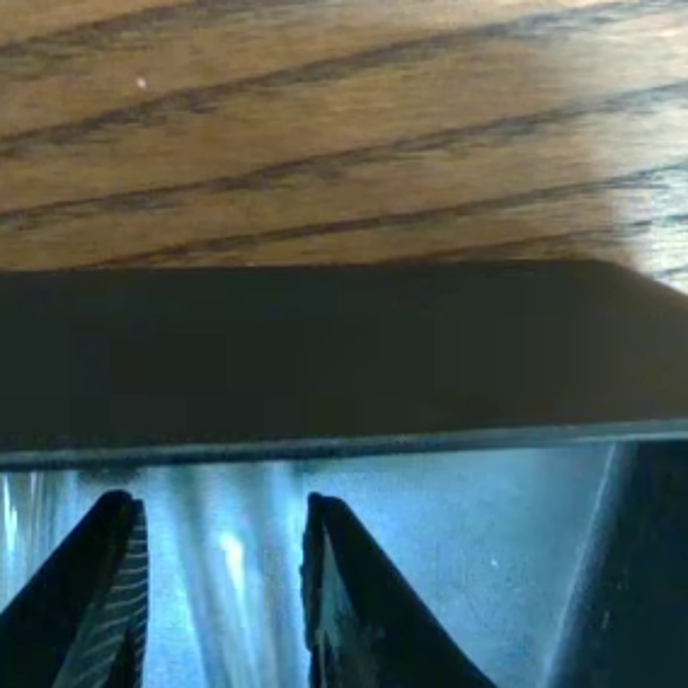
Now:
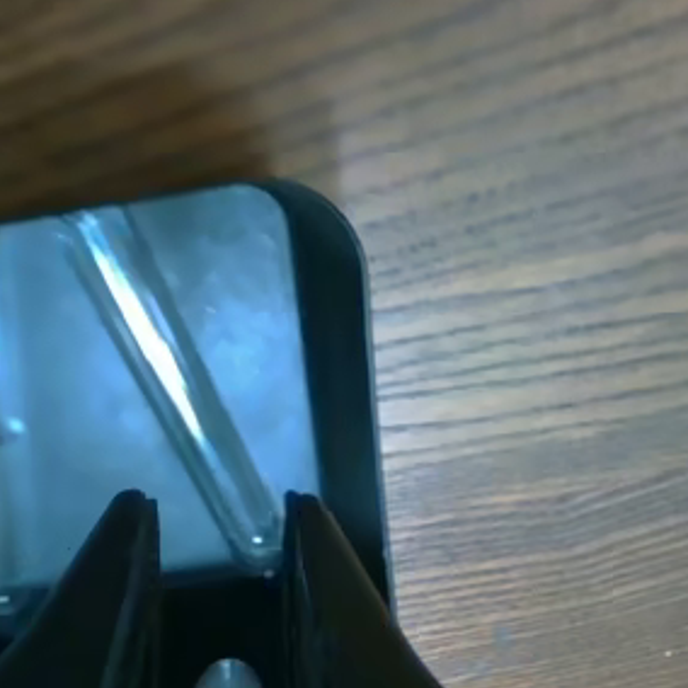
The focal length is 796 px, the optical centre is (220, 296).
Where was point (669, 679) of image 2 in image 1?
out of view
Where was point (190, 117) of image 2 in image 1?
[524, 130]
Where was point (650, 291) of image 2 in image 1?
out of view
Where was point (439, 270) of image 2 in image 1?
out of view
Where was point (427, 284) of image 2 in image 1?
out of view
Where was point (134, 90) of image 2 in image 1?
[431, 60]
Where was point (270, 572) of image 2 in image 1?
on the gripper
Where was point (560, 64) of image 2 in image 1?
out of view
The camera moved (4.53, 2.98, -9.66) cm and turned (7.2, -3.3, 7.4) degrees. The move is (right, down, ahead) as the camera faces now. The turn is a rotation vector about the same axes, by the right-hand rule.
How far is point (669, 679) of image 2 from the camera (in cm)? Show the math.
In image 1: out of view, so can't triangulate
Depth by eye ≈ 25.2 cm
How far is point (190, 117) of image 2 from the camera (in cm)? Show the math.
In image 1: (524, 130)
Lens distortion: small
Corrected for the turn = (524, 130) rotated by (-7.2, 3.3, -7.4) degrees = (553, 189)
Parallax in x = 553 - 190 = 363 px
Pixels from centre = 553 - 220 = 333 px
Depth = (focal length × move right - pixels from centre × move ahead) / parallax = (796 × 4.53 - 333 × (-9.66)) / 363 = (3605.88 - (-3216.78)) / 363 = 6822.66 / 363 = 18.8 cm
